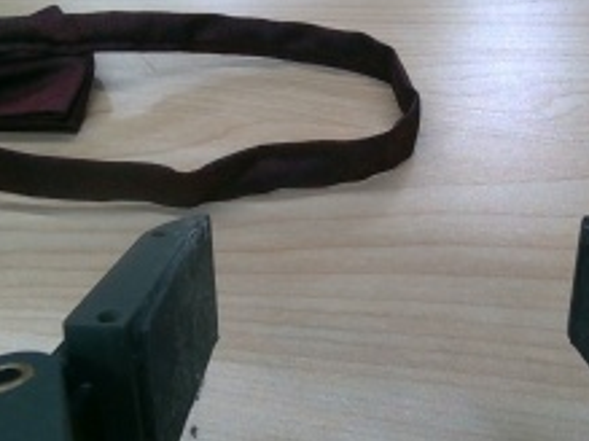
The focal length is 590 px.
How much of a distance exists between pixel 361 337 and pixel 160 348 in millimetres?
70

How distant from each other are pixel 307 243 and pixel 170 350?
3.18 inches

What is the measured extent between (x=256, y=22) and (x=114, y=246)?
0.333 feet

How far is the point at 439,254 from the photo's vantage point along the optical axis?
14.9 cm

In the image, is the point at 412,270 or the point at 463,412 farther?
the point at 412,270

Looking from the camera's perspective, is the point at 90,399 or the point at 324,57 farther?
the point at 324,57

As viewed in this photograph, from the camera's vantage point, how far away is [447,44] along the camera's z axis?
21.4cm

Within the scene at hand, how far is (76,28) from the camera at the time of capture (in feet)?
0.68

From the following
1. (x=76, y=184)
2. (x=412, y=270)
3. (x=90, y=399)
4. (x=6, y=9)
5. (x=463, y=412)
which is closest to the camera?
(x=90, y=399)

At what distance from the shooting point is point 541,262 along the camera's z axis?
0.470 ft

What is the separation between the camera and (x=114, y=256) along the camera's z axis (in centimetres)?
16.2

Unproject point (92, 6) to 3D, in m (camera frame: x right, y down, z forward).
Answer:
(-0.086, -0.092, 0.261)

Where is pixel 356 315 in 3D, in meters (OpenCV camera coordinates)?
(0.015, 0.023, 0.140)

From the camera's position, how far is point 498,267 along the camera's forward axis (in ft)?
0.47

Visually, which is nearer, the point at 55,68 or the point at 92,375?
the point at 92,375

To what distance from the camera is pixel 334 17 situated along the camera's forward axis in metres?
0.23

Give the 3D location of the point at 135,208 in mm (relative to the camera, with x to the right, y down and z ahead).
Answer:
(-45, -3, 174)

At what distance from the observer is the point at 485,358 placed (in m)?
0.13

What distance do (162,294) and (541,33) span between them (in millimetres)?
190

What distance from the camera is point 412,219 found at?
158 millimetres

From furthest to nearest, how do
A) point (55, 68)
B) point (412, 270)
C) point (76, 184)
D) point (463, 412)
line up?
point (55, 68) > point (76, 184) > point (412, 270) > point (463, 412)

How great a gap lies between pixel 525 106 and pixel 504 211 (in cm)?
4.9
